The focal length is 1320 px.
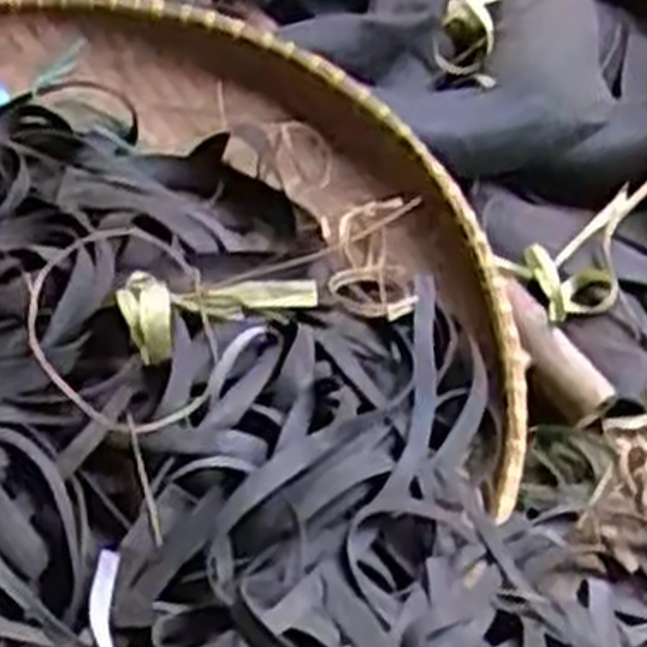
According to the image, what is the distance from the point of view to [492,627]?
72.4 centimetres

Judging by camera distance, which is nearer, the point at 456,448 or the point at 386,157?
the point at 456,448

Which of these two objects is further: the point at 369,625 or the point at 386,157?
the point at 386,157

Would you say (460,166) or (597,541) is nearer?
(597,541)

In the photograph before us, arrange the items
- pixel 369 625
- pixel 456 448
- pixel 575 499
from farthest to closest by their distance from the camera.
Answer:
pixel 575 499, pixel 456 448, pixel 369 625

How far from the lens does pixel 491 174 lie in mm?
957

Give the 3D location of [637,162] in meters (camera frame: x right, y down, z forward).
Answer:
(0.241, -0.123, 1.012)

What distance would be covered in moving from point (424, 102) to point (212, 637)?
17.33 inches

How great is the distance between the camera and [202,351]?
77.8 centimetres

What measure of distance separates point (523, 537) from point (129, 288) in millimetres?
280

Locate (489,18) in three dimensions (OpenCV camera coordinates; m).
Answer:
(0.132, -0.243, 1.053)

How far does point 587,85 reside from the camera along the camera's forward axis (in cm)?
102.8

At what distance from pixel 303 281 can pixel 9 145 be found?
8.45 inches

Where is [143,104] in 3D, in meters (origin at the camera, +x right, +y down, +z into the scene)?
(-0.121, -0.148, 0.896)

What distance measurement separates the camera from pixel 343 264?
831 mm

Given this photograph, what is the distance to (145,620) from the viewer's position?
0.708 meters

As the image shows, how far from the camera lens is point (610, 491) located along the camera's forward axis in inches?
33.77

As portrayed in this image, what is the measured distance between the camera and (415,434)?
0.758 m

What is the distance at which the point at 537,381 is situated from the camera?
0.912 m

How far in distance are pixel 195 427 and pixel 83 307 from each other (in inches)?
3.90

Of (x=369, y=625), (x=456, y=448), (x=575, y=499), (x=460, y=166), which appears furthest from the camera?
(x=460, y=166)

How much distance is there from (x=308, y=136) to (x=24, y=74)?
200 mm

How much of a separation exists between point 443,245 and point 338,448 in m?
0.207
